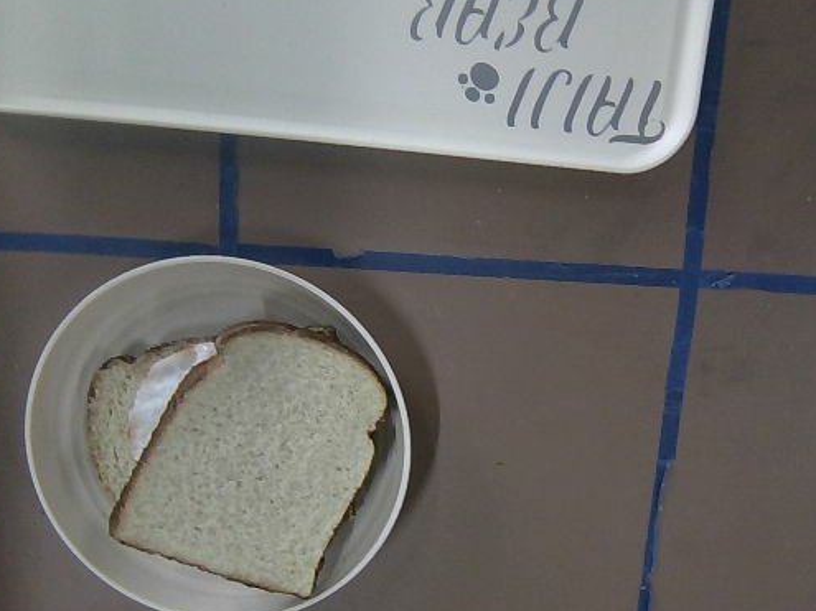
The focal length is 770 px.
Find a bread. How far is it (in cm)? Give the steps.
Pixel: (251, 471)
Opposite edges: (203, 568), (316, 332)
Size in the image = sqrt((316 - 203)^2 + (568 - 332)^2) = 262 px
Actual size: about 13.6 cm
Distance from the camera = focal length * actual size / size in the image = 770 * 13.6 / 262 = 40.0 cm
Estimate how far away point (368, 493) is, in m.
0.43
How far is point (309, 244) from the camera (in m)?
0.41
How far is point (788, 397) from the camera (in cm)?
42.3
